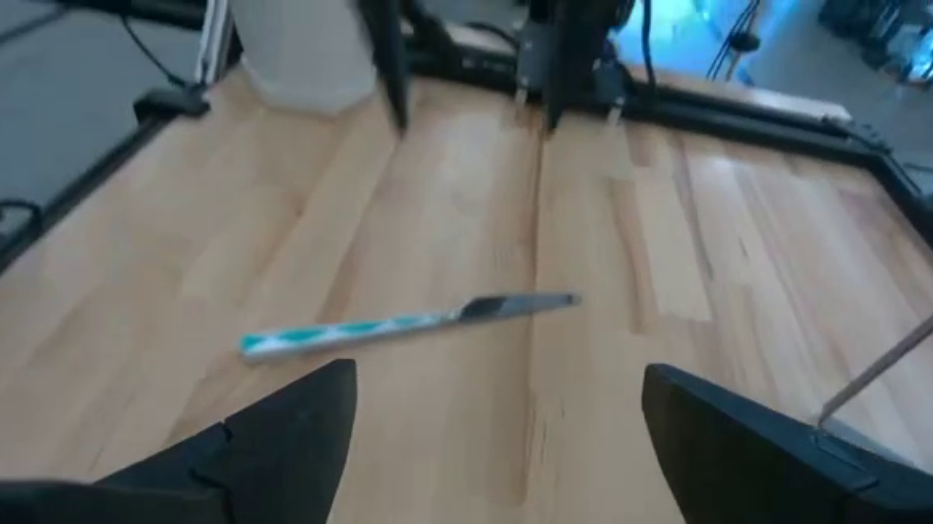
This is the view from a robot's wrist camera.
What's the remaining forward stroke to the knife? In centimetres, please. A rough figure will do. Just the number.

21

Which side would I find the knife on relative to my fingers, left or right?

left

